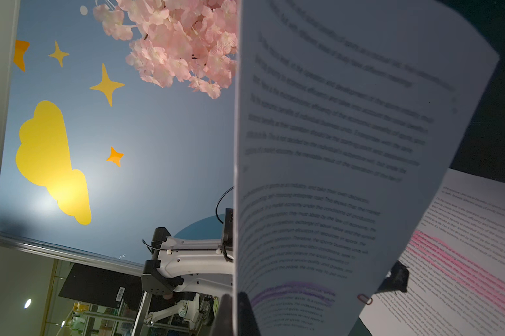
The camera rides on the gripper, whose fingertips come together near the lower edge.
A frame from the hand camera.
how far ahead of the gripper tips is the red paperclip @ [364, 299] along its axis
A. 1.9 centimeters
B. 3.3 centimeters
B
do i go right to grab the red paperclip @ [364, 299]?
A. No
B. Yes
B
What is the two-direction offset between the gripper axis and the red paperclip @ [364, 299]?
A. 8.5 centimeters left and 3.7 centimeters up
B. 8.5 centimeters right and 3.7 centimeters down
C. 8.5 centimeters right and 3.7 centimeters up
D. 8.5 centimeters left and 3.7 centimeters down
B
